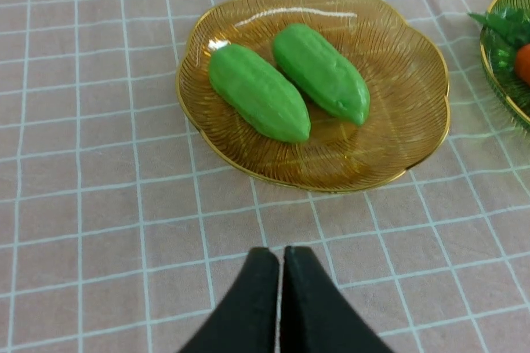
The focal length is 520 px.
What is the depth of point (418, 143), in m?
0.46
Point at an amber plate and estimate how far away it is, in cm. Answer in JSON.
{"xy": [351, 159], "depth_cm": 46.7}
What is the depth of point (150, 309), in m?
0.38
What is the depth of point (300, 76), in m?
0.48
